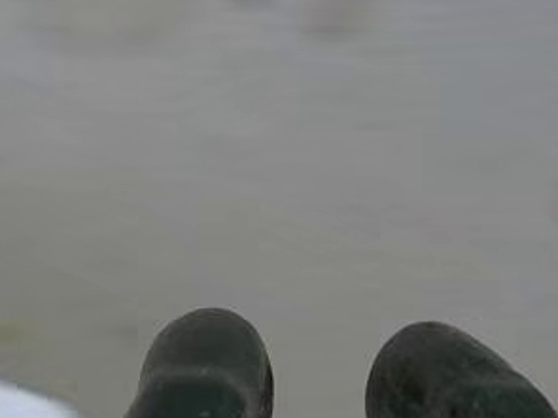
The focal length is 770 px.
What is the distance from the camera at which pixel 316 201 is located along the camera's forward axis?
35.8cm

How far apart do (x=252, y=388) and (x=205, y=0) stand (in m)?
0.28

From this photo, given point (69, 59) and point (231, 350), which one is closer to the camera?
point (231, 350)

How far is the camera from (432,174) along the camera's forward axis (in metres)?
0.35

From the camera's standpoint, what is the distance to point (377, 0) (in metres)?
0.33

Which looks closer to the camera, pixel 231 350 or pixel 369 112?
pixel 231 350

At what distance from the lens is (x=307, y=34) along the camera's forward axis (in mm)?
339

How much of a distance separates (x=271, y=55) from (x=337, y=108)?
0.04 m

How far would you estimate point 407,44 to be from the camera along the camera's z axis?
336mm

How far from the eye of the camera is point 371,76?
341 millimetres

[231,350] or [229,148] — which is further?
[229,148]

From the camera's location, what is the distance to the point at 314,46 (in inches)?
13.39

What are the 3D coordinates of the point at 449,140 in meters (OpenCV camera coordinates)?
(0.075, -0.029, 0.345)

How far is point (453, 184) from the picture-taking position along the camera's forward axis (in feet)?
1.15

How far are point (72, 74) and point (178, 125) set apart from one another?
0.05 meters

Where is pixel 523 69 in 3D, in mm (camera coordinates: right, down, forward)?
(103, -58, 333)

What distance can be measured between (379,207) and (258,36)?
3.64 inches

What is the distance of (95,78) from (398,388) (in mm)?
291

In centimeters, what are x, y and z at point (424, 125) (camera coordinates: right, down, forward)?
(6.4, -3.6, 34.4)

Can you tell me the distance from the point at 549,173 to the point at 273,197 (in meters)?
0.12

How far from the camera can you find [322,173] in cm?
35.4
